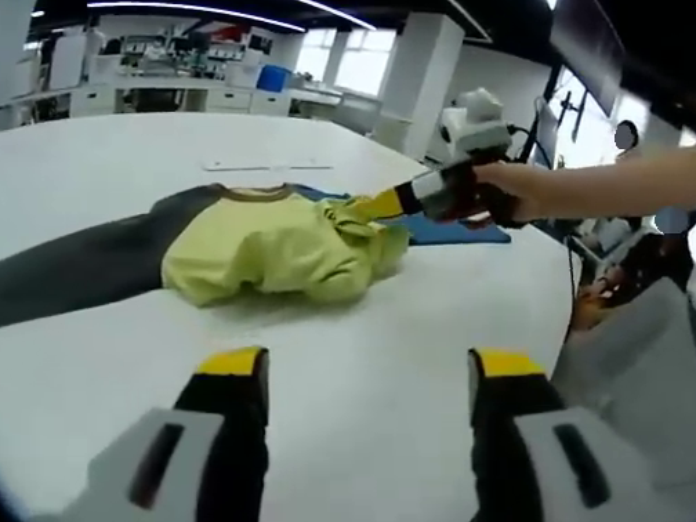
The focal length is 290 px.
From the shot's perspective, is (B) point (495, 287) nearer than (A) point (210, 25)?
Yes

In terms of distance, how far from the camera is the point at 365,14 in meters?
4.255

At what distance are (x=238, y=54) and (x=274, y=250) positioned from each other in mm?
6560

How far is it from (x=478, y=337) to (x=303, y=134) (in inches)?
32.78

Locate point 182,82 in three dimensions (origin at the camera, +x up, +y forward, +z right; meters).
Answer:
(1.504, 1.892, -1.492)

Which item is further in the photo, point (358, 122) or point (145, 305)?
point (358, 122)

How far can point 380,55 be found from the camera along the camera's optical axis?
481.9 centimetres

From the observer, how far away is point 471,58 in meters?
4.062

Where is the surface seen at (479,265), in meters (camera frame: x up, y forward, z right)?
(-0.011, 0.425, 0.206)

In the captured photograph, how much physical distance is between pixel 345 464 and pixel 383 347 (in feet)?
0.379

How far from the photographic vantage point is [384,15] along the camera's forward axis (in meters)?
4.117

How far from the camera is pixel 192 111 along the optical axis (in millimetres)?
2142

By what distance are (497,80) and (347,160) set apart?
501.1cm

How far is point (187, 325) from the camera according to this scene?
0.683ft

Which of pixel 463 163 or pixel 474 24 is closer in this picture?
pixel 463 163

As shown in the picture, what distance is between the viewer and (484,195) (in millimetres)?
285

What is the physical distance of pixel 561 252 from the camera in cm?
61.1

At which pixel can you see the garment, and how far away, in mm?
(272, 253), 240 mm

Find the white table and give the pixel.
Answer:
(76,167)
